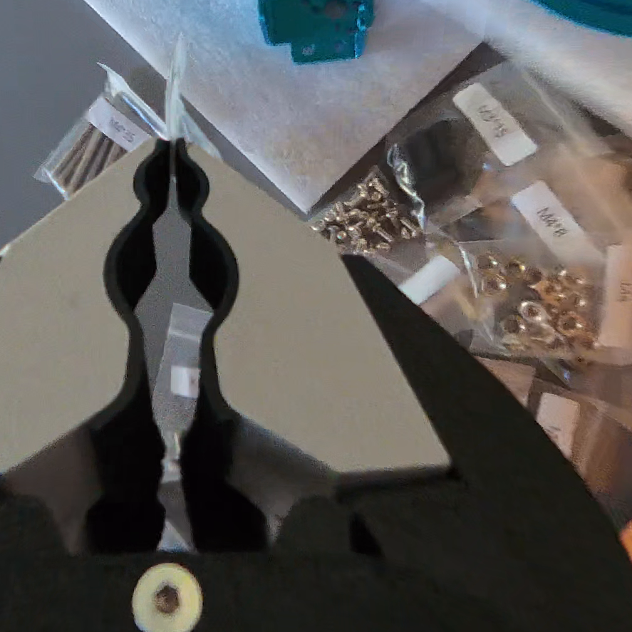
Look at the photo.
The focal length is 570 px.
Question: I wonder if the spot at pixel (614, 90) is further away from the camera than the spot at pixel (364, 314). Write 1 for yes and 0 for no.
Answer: 1

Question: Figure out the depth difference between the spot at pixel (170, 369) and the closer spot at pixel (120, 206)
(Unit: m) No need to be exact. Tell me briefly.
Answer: Looks like 0.11 metres.

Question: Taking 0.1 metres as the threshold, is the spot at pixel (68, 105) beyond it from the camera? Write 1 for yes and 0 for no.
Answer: 1

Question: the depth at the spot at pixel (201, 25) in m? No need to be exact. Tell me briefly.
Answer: 0.19 metres.

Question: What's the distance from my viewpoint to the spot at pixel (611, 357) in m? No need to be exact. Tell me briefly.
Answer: It's roughly 0.20 metres from the lens.

